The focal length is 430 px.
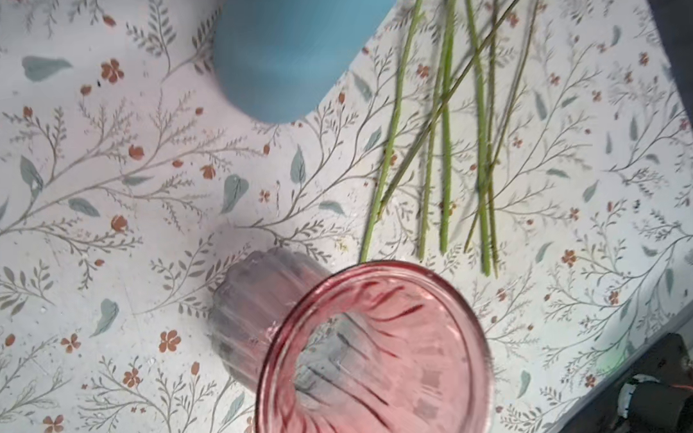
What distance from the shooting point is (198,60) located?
0.351 meters

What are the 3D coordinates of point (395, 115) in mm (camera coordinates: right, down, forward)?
(45, -90, 415)

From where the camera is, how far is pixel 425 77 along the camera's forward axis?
1.424 feet

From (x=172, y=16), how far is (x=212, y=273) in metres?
0.198

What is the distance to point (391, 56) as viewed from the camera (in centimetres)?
42.1

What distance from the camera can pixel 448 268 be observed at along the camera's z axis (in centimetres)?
43.2

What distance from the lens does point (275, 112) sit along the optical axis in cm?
34.0

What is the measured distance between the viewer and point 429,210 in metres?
0.427

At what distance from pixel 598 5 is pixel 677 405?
41.7cm

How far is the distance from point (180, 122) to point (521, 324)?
382mm

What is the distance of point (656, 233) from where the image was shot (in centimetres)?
54.6

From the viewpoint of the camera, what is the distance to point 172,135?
0.339m

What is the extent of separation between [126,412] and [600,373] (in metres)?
0.489

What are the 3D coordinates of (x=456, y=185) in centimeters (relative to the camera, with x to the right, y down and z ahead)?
(10.8, -2.9, 44.1)

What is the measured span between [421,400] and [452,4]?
0.367 m

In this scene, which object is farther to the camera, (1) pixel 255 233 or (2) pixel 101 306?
(1) pixel 255 233

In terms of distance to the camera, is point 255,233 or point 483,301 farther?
point 483,301

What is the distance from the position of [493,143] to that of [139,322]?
37.1 centimetres

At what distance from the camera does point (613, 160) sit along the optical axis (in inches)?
20.64

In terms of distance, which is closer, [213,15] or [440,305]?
[440,305]

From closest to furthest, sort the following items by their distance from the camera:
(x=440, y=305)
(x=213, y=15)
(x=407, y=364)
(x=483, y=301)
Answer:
(x=440, y=305)
(x=407, y=364)
(x=213, y=15)
(x=483, y=301)

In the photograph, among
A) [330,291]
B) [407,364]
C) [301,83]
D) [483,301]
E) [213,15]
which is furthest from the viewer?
[483,301]

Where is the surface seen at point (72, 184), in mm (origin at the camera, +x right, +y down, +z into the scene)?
(-205, -22, 310)
